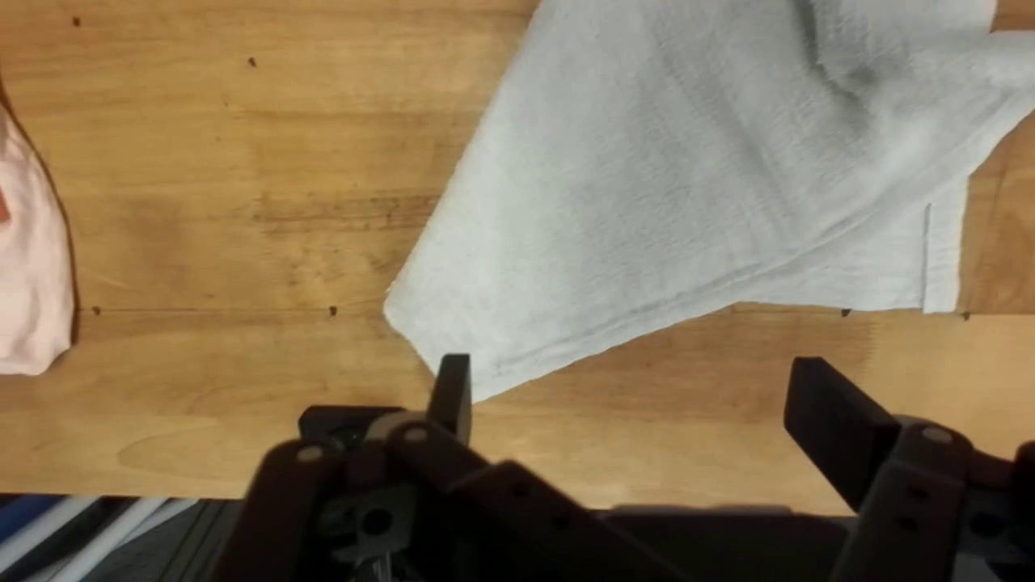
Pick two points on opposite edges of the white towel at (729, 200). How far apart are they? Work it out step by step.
True span: about 27.1 cm
Endpoints: (440, 200), (965, 200)
Span in the image = 965 - 440 = 525 px
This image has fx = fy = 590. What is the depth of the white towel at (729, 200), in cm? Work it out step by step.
Distance from the camera = focal length * true span / span in the image = 590 * 27.1 / 525 = 30.5 cm
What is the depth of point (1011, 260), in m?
0.317
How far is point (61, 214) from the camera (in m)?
0.348
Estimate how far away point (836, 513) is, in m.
0.391
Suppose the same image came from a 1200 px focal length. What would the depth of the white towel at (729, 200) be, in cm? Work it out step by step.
Distance from the camera = focal length * true span / span in the image = 1200 * 27.1 / 525 = 61.9 cm
